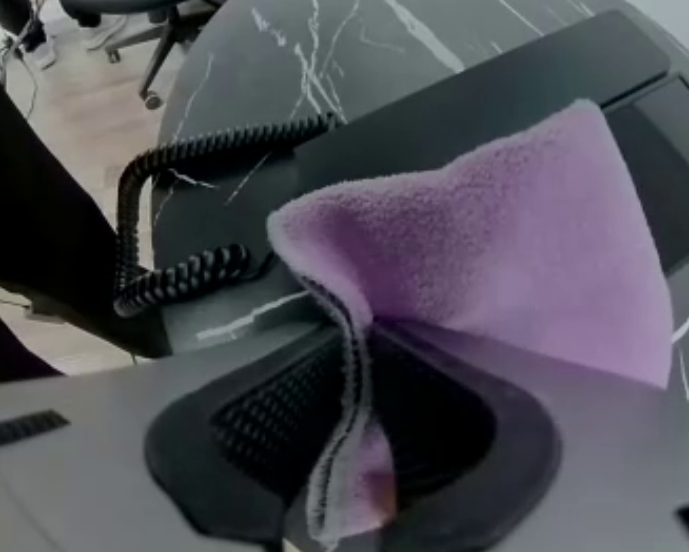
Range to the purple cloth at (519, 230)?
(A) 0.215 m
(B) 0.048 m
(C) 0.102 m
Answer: C
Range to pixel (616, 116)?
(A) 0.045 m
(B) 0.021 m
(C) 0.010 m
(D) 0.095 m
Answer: D
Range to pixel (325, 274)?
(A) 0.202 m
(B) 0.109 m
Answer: B
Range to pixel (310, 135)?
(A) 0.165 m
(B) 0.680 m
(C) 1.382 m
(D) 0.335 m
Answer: A
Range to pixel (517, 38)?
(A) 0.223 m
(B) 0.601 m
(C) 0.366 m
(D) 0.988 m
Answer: A
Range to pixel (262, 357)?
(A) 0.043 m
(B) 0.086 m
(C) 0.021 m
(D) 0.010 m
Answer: B
